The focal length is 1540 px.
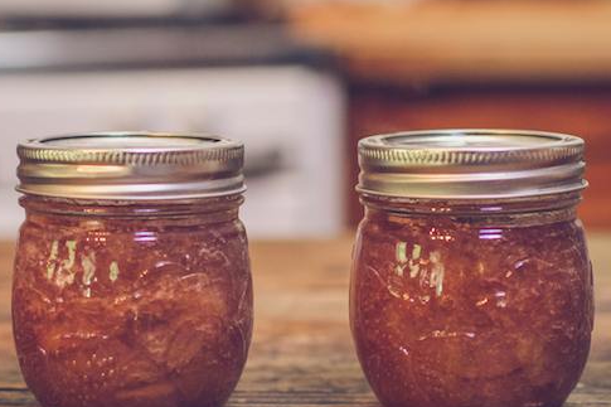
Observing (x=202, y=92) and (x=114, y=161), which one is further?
(x=202, y=92)

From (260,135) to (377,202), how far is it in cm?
122

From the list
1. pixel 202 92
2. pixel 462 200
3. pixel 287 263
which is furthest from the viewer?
pixel 202 92

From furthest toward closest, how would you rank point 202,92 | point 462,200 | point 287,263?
1. point 202,92
2. point 287,263
3. point 462,200

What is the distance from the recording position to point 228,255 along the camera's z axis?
0.54 metres

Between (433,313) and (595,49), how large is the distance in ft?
4.59

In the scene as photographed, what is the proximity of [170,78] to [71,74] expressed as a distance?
0.36 feet

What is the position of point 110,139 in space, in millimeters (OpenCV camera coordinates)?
(-70, -23, 557)

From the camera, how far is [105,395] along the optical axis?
1.72 feet

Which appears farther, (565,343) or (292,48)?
(292,48)

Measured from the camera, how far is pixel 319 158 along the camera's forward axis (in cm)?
180

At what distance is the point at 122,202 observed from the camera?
521mm

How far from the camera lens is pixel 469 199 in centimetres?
52

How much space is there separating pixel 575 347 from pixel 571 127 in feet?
4.59

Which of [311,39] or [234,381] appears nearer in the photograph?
[234,381]

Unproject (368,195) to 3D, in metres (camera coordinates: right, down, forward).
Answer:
(0.02, 0.00, 0.54)

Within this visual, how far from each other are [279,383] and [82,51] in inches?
47.3

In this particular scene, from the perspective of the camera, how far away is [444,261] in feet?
1.71

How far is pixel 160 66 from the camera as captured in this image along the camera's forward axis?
1.71m

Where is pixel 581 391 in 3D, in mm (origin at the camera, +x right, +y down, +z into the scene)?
(106, 72, 592)

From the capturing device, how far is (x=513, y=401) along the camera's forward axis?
526 mm

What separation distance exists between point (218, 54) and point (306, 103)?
0.12 meters

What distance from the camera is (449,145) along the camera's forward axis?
548 mm
